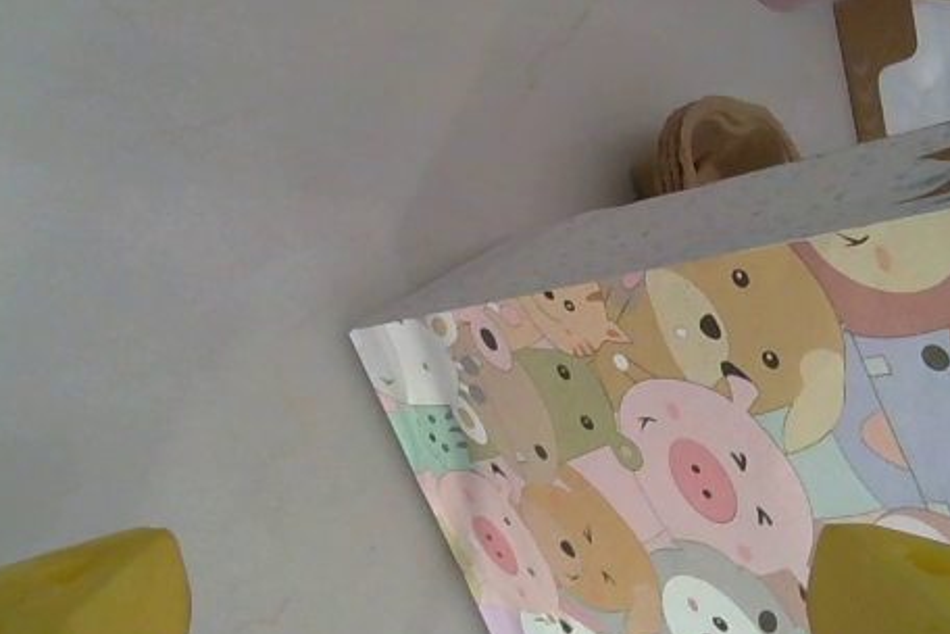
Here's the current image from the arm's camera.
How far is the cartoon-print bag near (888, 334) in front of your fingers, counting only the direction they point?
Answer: About 8.2 cm.
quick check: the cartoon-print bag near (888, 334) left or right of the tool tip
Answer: Right.
